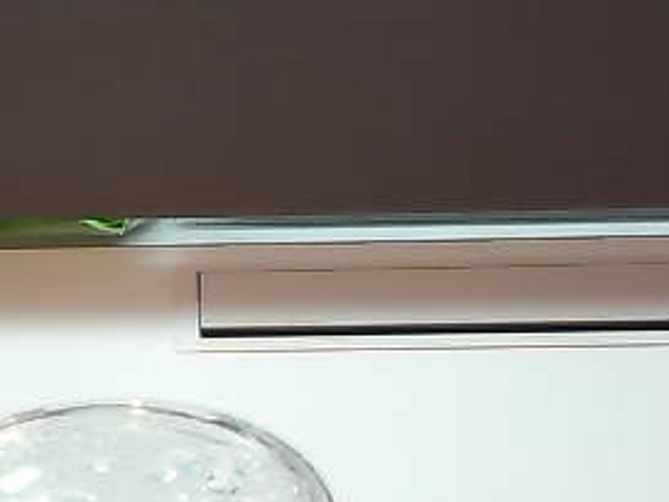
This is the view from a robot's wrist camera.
Q: Out of the spot at x=655, y=277 and the spot at x=665, y=356, which one is the farther away?
A: The spot at x=655, y=277.
Q: What's the depth to the spot at x=268, y=189?
A: 68.3 cm.
Q: Say the depth of the spot at x=557, y=162.
A: 69.8 cm.
Q: From the camera, how far is the spot at x=42, y=353?
A: 54.3 cm.
Q: Is the spot at x=508, y=456 more in the foreground than the spot at x=479, y=309?
A: Yes.
